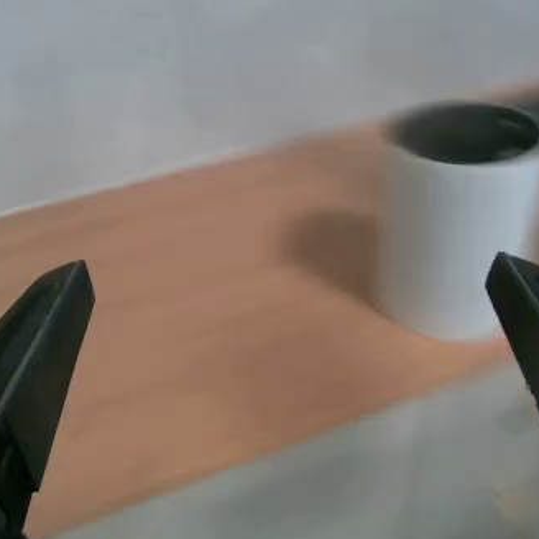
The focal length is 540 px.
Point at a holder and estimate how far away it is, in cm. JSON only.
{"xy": [462, 219], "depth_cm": 47.4}
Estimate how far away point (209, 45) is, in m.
0.861
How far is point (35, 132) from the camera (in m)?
0.832
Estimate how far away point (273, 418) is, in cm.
50.1
